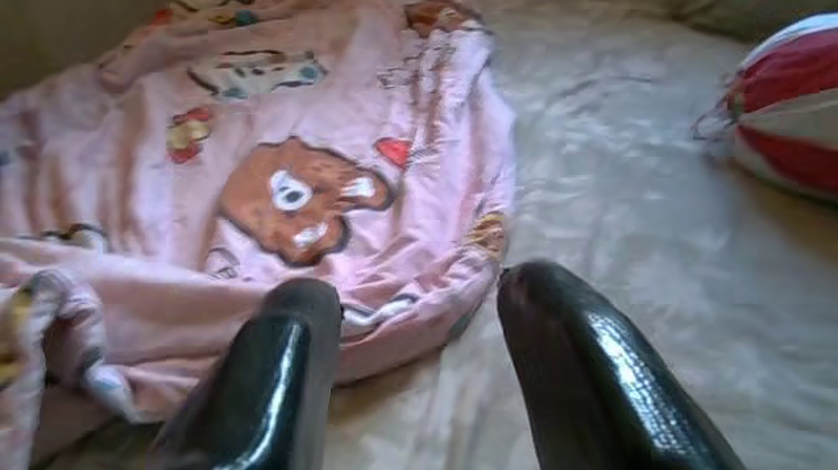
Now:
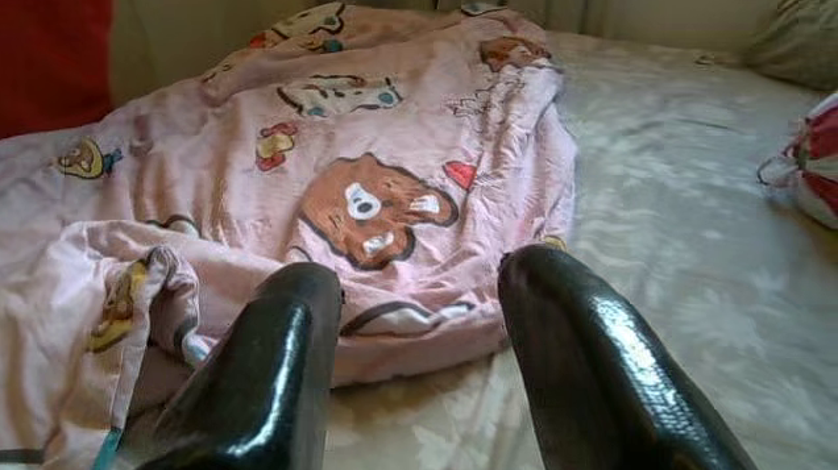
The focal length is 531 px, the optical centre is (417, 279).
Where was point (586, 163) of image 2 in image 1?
[524, 130]
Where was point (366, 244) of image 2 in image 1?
[297, 237]
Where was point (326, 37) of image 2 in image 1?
[237, 8]
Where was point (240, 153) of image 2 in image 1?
[148, 146]
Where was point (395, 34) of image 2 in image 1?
[313, 2]
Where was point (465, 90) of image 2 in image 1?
[393, 59]
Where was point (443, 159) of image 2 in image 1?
[374, 137]
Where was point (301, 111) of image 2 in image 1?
[215, 93]
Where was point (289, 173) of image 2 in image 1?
[206, 164]
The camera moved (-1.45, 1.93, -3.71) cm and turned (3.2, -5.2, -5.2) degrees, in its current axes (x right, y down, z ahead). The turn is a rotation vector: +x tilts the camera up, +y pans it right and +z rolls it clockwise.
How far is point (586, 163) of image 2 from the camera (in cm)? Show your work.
Match in image 1: (524, 130)
Lens distortion: small
Corrected for the turn = (524, 130) rotated by (-3.2, 5.2, 5.2) degrees = (585, 171)
Disparity in y = 171 - 163 = 8 px, too small to triangulate
Depth ≈ 79.0 cm
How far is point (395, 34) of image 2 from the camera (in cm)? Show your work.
Match in image 1: (313, 2)
Lens distortion: small
Corrected for the turn = (313, 2) rotated by (-3.2, 5.2, 5.2) degrees = (387, 36)
Disparity in x = 387 - 395 = -8 px, too small to triangulate
Depth ≈ 108.0 cm
